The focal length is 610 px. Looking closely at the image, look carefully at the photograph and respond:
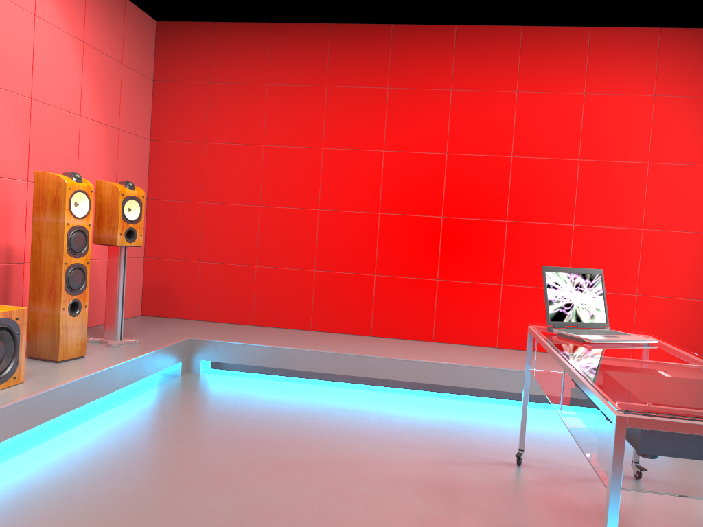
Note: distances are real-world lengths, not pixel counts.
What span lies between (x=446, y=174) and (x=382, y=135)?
1.98ft

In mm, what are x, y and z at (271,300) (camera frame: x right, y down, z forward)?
(-664, 305, 5056)

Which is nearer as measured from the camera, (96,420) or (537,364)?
(96,420)

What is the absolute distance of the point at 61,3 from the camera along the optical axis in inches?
154

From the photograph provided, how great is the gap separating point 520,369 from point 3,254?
3.26 metres

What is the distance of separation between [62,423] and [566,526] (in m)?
2.42

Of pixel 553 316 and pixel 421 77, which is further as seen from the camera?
pixel 421 77

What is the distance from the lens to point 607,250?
4632 mm

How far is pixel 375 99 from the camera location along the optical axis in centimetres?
486

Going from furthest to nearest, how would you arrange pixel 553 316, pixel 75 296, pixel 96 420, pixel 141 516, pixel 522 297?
pixel 522 297 → pixel 75 296 → pixel 96 420 → pixel 553 316 → pixel 141 516

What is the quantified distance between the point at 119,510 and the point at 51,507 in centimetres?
24

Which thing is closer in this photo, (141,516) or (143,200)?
(141,516)

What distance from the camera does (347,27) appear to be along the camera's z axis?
192 inches

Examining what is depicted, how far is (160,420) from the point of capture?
325 centimetres

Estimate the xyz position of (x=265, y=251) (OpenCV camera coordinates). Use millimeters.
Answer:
(-715, -100, 5051)

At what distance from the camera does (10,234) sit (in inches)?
142

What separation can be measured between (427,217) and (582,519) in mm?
2812

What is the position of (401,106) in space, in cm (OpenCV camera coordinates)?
(40, -125, 484)

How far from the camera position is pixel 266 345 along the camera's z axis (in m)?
4.24

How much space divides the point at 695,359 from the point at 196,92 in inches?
167

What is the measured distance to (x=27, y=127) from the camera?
3677mm

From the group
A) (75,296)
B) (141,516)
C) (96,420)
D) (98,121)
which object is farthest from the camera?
(98,121)

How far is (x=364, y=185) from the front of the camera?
490cm
